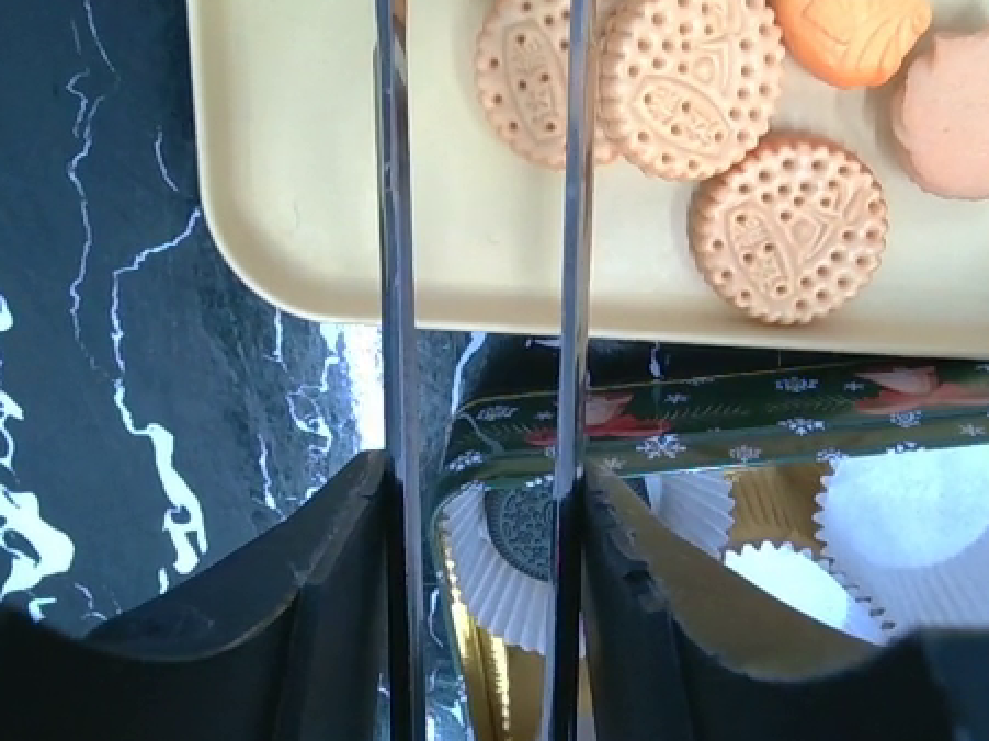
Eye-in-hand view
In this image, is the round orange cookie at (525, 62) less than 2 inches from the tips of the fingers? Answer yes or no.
no
